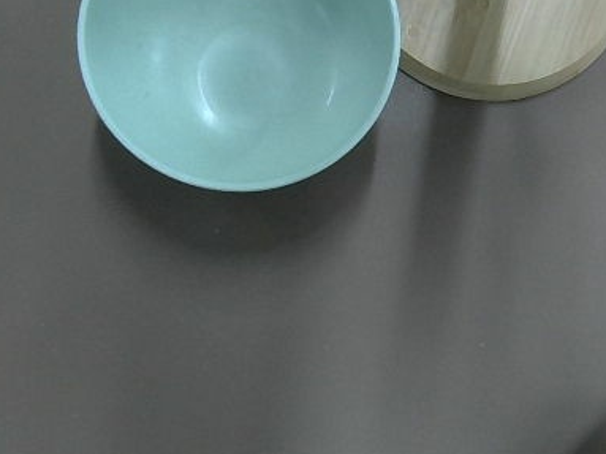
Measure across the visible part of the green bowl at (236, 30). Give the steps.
Real size ~ 13.5 cm
Edge pixels: (76, 38), (399, 38)
Size in pixels = 399 - 76 = 323 px
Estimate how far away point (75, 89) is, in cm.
36.0
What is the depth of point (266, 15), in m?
0.357
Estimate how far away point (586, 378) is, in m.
0.361
